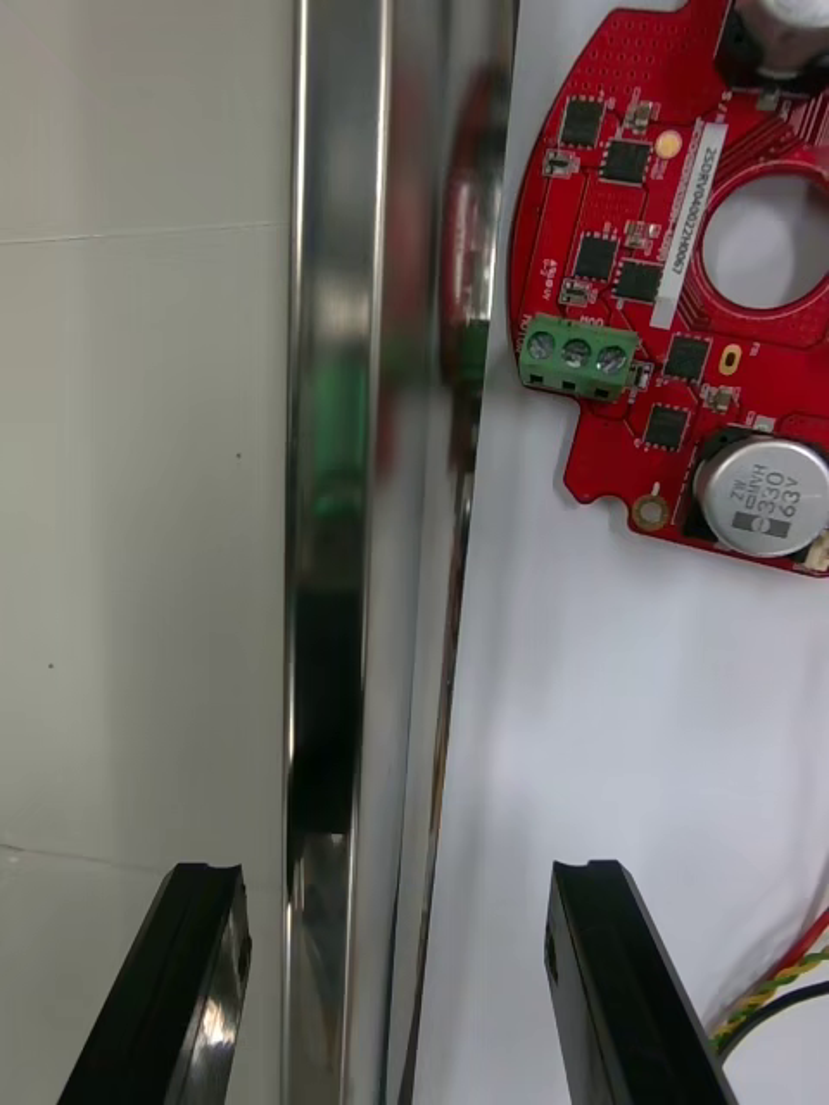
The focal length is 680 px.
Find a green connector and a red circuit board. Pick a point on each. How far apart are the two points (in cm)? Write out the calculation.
Green connector: pixel (556, 354), depth: about 9.4 cm
Red circuit board: pixel (781, 370), depth: about 9.8 cm
Gap across the image: about 3.4 cm
Depth gap = 9.8 - 9.4 = 0.4 cm
Total distance = sqrt(gap across the image^2 + depth gap^2) = sqrt(3.4^2 + 0.4^2) = 3.4 cm
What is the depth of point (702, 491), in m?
0.09
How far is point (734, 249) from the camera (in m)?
0.10
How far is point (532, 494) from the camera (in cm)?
11.5
